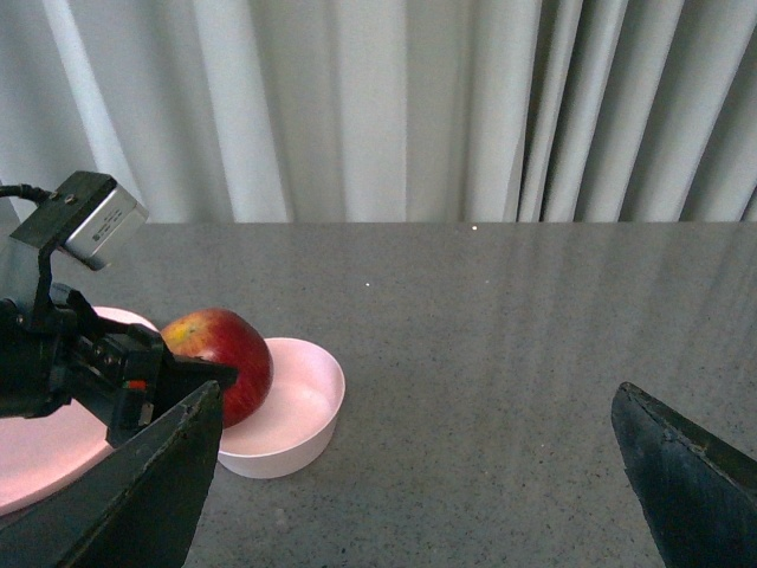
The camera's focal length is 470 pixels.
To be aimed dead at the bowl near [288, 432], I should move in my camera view down.
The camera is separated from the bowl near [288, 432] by 14.8 inches.
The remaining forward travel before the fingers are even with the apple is 7.5 inches.
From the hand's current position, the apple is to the left.
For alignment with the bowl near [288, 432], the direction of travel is left.
